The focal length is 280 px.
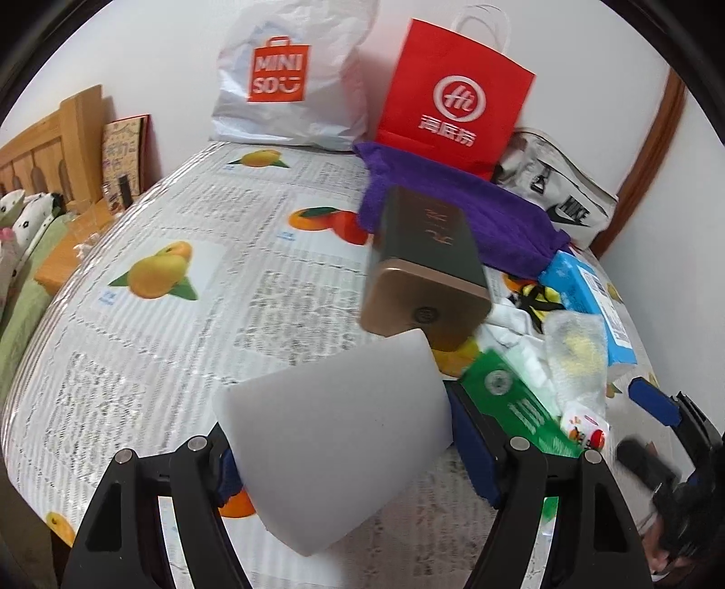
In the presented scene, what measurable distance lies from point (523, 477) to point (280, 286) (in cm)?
19.1

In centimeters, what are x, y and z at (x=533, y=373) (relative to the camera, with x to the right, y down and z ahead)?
(13.2, 4.4, 17.7)

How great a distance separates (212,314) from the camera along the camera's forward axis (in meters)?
0.173

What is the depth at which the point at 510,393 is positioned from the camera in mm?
159

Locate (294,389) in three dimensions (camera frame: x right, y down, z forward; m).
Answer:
(-0.019, 0.023, 0.081)

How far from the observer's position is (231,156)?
1.063ft

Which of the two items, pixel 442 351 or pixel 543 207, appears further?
pixel 543 207

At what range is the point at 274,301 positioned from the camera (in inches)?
7.59

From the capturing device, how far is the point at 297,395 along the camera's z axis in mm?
81

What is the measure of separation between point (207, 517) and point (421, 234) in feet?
0.624

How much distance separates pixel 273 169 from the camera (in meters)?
0.317

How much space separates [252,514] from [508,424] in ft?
0.517

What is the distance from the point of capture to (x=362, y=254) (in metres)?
0.250

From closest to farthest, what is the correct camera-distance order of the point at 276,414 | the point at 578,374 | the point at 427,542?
the point at 276,414, the point at 427,542, the point at 578,374

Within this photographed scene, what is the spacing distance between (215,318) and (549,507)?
0.265m

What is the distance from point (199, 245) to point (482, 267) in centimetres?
22.8

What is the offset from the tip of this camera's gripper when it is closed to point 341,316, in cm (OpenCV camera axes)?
(-1.1, -3.3, 7.1)

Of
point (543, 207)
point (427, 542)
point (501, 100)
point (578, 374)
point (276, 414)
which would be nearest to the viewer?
point (276, 414)

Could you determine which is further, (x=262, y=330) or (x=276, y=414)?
(x=262, y=330)

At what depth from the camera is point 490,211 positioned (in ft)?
1.324

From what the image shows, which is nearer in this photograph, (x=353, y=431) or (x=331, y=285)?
(x=353, y=431)

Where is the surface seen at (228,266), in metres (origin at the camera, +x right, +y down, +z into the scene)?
(-0.102, -0.038, 0.201)

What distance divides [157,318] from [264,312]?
8.1cm

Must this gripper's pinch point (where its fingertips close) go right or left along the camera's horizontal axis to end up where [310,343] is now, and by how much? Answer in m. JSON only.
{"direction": "left", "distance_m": 0.031}

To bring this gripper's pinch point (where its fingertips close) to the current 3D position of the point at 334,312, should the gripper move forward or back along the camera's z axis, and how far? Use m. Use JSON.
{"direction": "forward", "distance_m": 0.071}

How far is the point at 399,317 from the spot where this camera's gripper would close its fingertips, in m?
0.069

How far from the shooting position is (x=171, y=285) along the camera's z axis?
17.7cm
